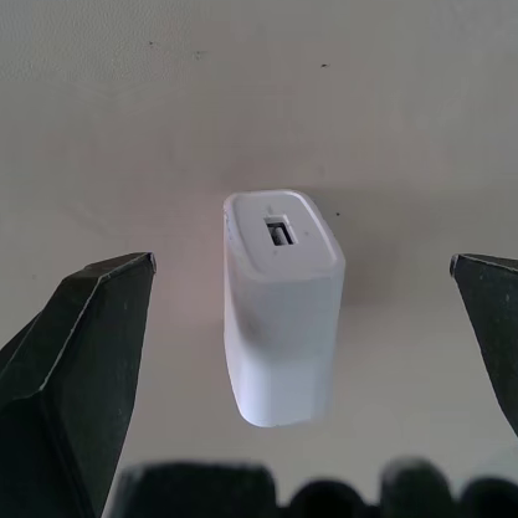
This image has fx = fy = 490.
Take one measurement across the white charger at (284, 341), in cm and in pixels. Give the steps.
Physical size ≈ 5.4 cm
Edge pixels: (283, 190), (286, 424)
Apparent size = √((286 − 283)² + (424 − 190)²) = 234 px
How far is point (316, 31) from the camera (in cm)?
11.9
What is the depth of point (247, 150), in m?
0.130
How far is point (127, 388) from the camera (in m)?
0.088
